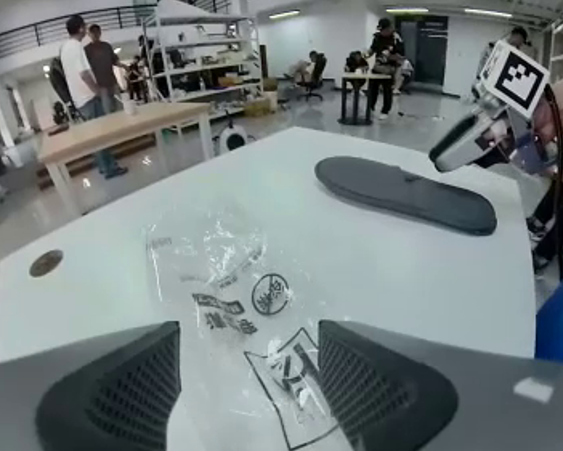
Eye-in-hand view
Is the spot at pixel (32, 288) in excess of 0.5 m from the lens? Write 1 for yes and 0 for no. 0
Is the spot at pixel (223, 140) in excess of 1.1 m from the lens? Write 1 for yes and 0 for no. 1
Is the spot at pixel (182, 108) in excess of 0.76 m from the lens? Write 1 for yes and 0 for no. 1
